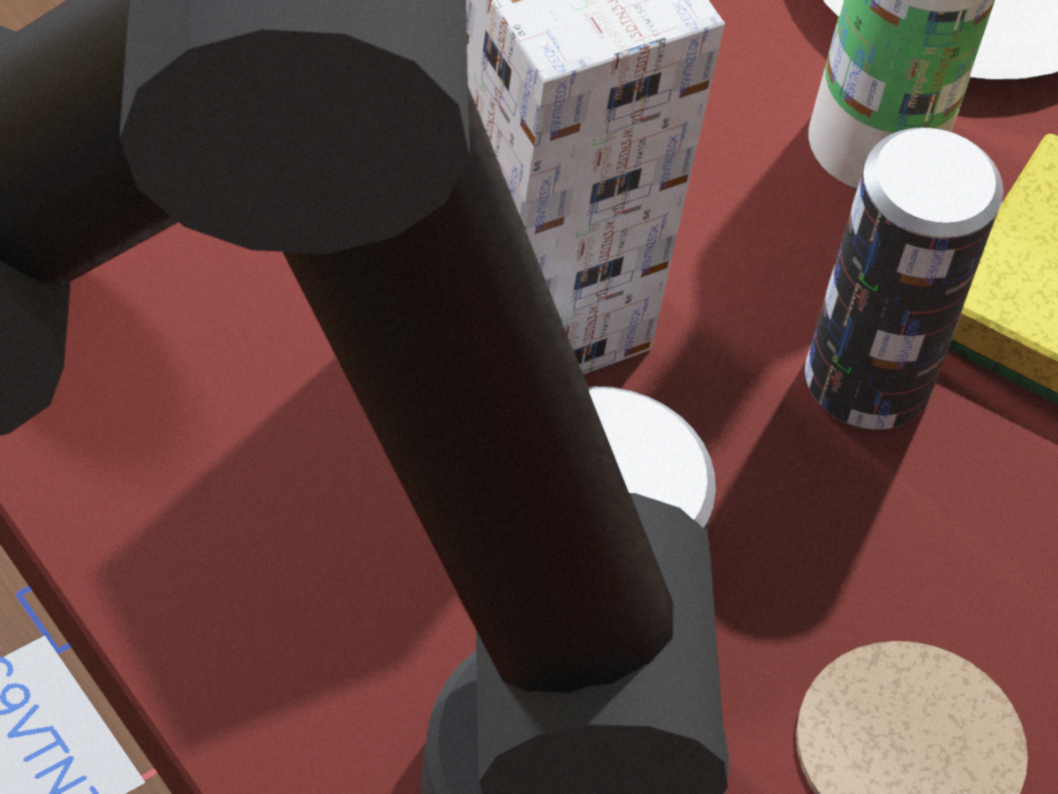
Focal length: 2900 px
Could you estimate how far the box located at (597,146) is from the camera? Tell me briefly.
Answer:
Approximately 1057 millimeters.
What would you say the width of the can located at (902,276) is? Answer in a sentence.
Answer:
I'd estimate 52 millimeters.
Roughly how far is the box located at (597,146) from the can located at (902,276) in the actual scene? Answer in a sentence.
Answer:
The distance is about 131 millimeters.
